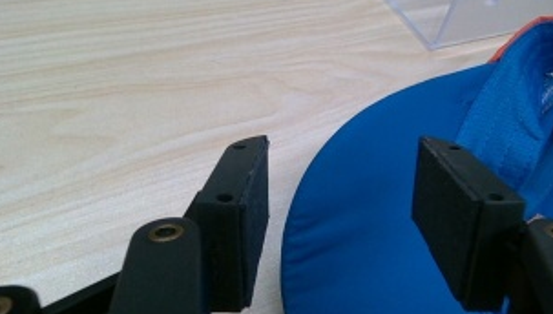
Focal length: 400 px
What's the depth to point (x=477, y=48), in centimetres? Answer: 23.8
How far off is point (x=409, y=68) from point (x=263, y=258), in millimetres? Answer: 140
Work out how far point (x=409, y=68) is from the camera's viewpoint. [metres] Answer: 0.222
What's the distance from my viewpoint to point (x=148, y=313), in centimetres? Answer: 5.7
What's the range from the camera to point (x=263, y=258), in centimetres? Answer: 15.0
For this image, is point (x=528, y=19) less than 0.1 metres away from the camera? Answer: No.
